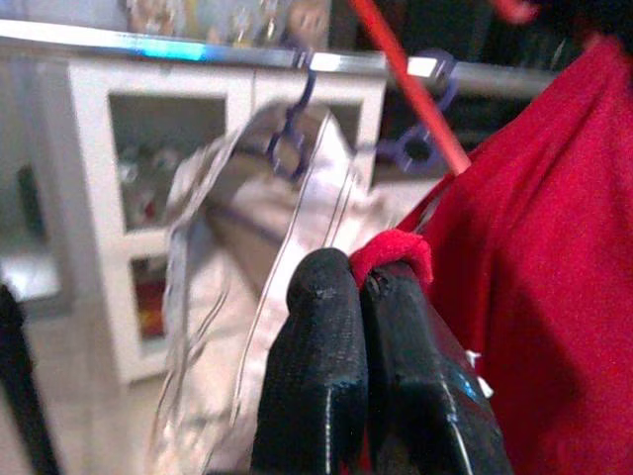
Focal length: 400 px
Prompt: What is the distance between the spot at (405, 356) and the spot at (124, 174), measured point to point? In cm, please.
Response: 95.0 cm

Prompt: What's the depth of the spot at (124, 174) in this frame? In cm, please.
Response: 88.6 cm

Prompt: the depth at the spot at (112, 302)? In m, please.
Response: 0.938 m

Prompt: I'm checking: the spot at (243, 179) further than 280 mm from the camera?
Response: yes

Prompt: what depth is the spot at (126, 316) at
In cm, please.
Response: 96.6 cm

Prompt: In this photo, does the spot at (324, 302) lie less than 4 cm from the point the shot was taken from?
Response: no

